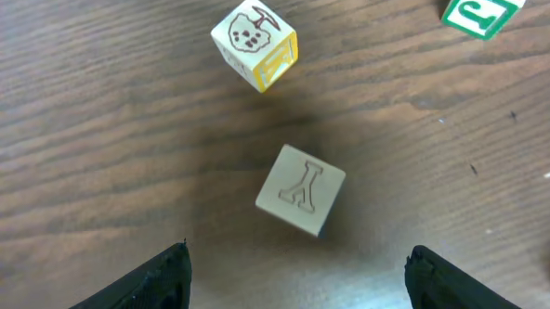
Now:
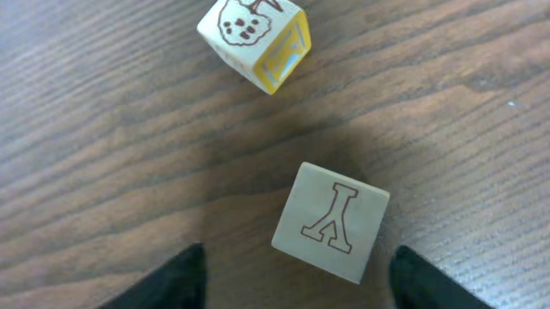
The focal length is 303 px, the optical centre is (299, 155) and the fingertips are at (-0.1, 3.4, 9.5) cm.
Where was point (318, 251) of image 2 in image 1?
[290, 210]
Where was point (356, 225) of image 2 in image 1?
[319, 193]
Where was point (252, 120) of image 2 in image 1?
[244, 111]
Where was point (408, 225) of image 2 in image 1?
[358, 204]
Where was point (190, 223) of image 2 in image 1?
[185, 189]
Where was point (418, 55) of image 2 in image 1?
[378, 76]
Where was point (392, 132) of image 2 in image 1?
[353, 132]
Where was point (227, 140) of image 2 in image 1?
[221, 125]
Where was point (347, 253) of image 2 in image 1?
[311, 213]
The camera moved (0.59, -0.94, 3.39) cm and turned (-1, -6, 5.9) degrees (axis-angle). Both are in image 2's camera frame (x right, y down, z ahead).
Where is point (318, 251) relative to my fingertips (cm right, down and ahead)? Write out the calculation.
In image 1: (290, 210)
Lens distortion: small
With the camera's turn undone = (290, 210) rotated by (1, 6, -5.9) degrees = (327, 204)
Disparity in y = 204 - 251 = -47 px
Pixels from centre = 204 - 155 = 49 px
Depth = (focal length * move down - pixels from centre * move ahead) / disparity = (303 * (-0.94) - 49 * 3.39) / (-47) = (-284.82 - 166.11) / (-47) = -450.93 / (-47) = 9.6 cm
Right of the camera = (x - centre x) * depth / focal length = (318 - 299) * 9.6 / 303 = 0.6 cm
Down from the camera = (y - centre y) * depth / focal length = (251 - 155) * 9.6 / 303 = 3.0 cm
Offset = (right, down, depth) - fingertips = (0.6, 3.0, 9.6) - (-0.1, 3.4, 9.5) = (0.7, -0.4, 0.1) cm
Between the fingers? yes
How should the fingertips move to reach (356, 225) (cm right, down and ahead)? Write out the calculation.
In image 1: (319, 193)
Lens distortion: small
With the camera's turn undone = (319, 193) rotated by (1, 6, -5.9) degrees = (355, 184)
Disparity in y = 184 - 225 = -41 px
Pixels from centre = 184 - 155 = 29 px
Depth = (focal length * move down - pixels from centre * move ahead) / disparity = (303 * (-0.94) - 29 * 3.39) / (-41) = (-284.82 - 98.31) / (-41) = -383.13 / (-41) = 9.3 cm
Right of the camera = (x - centre x) * depth / focal length = (356 - 299) * 9.3 / 303 = 1.7 cm
Down from the camera = (y - centre y) * depth / focal length = (225 - 155) * 9.3 / 303 = 2.1 cm
Offset = (right, down, depth) - fingertips = (1.7, 2.1, 9.3) - (-0.1, 3.4, 9.5) = (1.8, -1.3, -0.2) cm
Between the fingers? maybe
